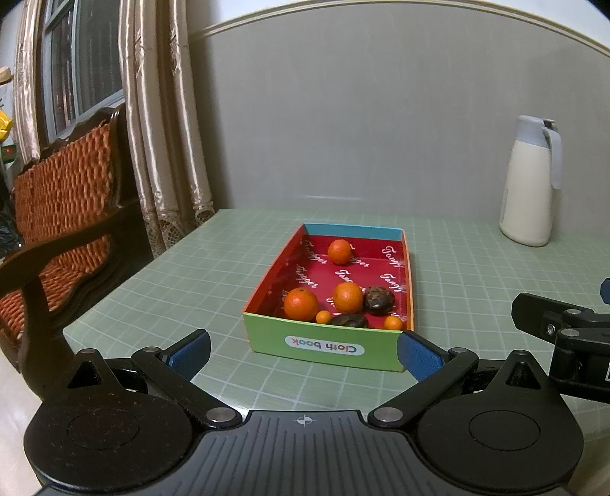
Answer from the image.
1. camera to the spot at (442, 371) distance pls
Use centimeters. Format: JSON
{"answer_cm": 7.8}
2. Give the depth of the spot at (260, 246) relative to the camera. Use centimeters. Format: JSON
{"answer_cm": 54.4}
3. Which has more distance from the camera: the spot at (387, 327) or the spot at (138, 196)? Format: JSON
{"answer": "spot at (138, 196)"}
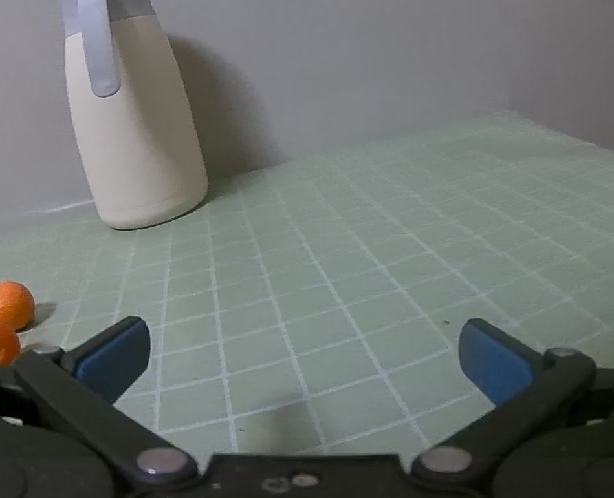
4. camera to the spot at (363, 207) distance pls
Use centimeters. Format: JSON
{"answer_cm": 42.1}
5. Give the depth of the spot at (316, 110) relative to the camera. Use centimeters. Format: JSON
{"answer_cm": 59.7}
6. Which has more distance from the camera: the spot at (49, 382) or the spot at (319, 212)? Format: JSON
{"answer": "spot at (319, 212)"}
